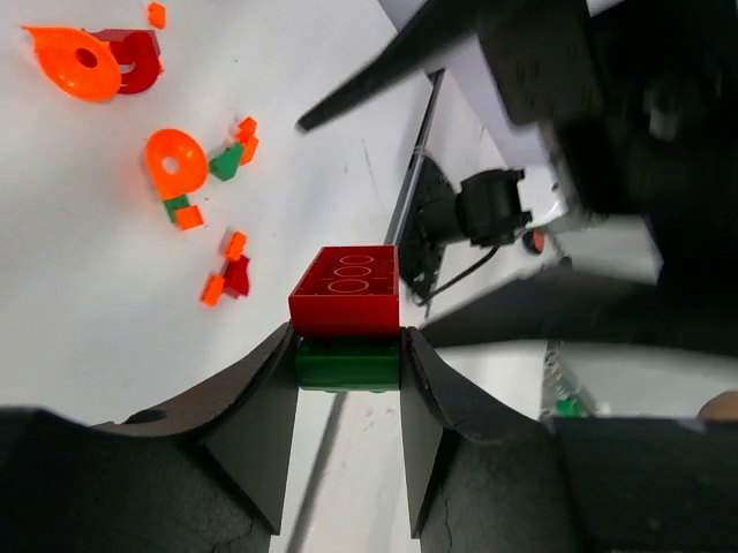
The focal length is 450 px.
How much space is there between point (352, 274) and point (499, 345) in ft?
0.184

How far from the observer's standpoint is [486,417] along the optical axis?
75 millimetres

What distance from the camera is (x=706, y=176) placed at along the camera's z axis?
0.395 feet

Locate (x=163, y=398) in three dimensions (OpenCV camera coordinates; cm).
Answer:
(-14.6, 8.5, 32.0)

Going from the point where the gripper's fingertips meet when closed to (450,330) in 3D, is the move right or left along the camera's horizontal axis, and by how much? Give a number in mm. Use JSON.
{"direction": "right", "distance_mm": 37}

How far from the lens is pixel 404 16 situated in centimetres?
64.7

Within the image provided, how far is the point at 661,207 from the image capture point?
0.137 metres

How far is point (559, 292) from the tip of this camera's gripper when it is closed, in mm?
78

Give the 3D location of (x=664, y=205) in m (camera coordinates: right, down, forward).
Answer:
(0.090, -0.022, 0.135)

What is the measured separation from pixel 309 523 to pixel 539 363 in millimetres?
614

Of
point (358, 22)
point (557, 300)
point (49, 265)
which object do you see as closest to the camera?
point (557, 300)

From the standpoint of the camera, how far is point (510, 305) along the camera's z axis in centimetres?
16.9

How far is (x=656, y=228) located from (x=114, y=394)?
1.034 feet

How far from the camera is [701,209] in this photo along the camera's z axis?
12.6 cm

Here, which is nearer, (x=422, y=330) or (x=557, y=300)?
(x=557, y=300)

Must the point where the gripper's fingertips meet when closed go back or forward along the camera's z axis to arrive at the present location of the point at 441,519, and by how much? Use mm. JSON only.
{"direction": "back", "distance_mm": 82}

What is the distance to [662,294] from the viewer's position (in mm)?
136

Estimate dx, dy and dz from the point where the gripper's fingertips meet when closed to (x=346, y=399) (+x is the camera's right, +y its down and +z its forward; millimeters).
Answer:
(-15, 104, 308)

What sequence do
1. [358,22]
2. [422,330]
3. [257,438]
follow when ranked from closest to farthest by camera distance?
[257,438], [422,330], [358,22]

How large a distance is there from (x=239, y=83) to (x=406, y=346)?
370mm

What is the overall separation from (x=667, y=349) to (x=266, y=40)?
1.457 feet

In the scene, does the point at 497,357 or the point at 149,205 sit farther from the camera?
the point at 497,357

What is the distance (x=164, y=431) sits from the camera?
6.2 cm

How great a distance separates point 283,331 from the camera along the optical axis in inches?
5.29

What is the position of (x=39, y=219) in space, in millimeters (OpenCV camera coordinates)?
(-203, -37, 277)

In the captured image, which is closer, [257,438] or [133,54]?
[257,438]

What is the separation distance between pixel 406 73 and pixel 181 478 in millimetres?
117
